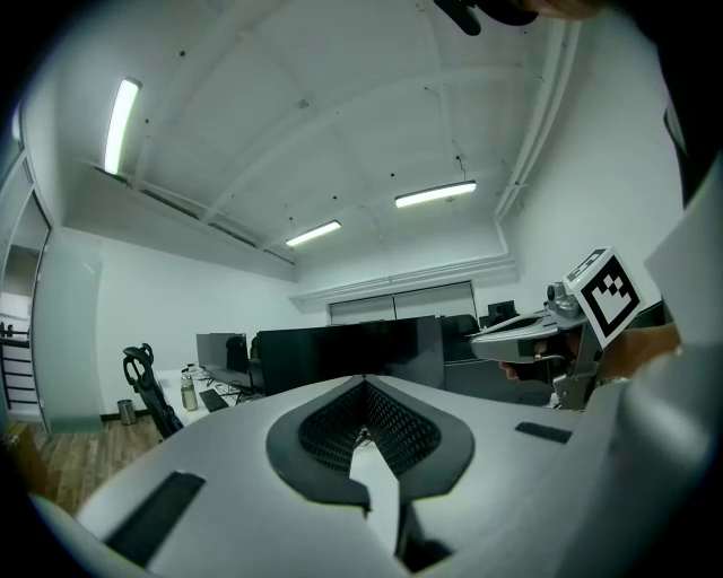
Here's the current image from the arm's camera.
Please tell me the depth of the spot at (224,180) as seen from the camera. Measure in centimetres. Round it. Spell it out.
two hundred five centimetres

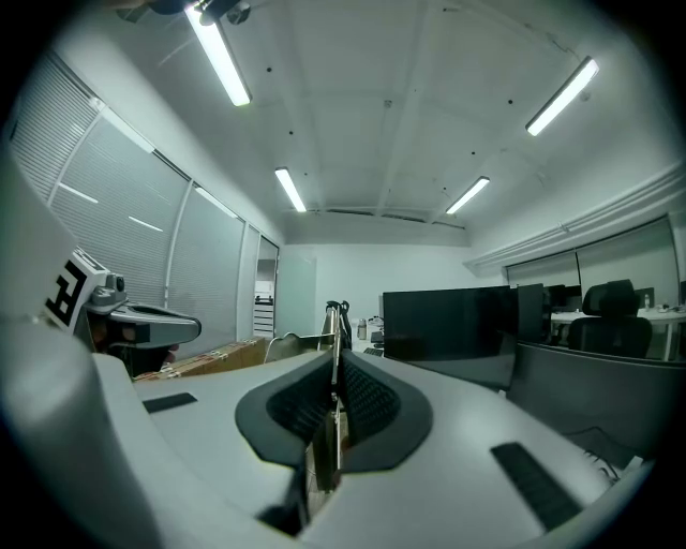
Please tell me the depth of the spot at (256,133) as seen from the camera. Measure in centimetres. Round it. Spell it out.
two hundred one centimetres

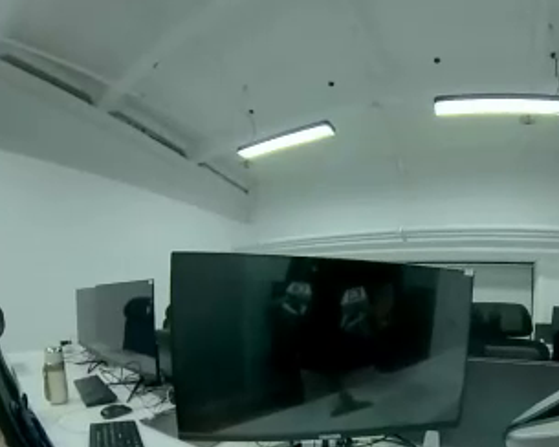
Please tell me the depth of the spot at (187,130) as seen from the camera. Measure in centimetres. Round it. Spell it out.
four hundred fourteen centimetres

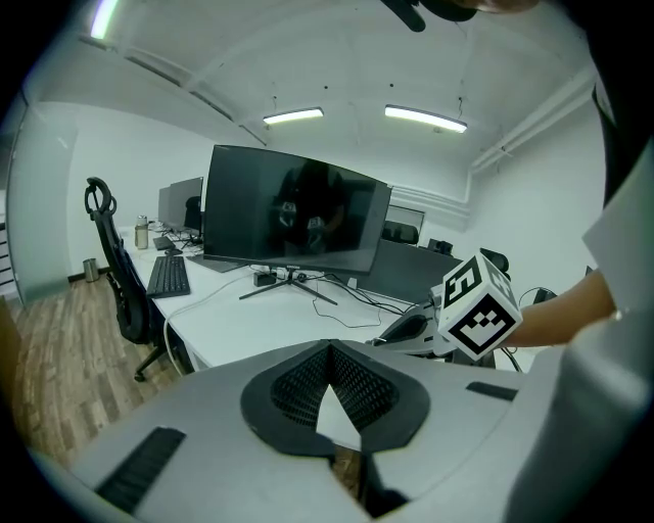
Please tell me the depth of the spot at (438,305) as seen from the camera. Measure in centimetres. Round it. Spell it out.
seventeen centimetres

